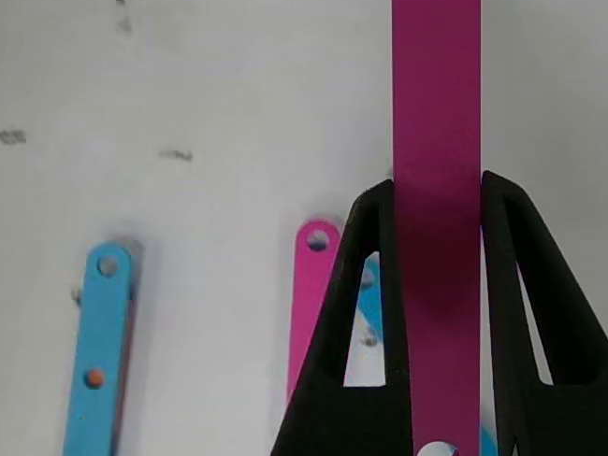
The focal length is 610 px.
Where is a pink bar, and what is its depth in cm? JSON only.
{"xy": [312, 261], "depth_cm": 26.5}
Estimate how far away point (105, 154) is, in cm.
28.0
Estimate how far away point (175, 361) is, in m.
0.275
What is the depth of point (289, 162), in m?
0.279
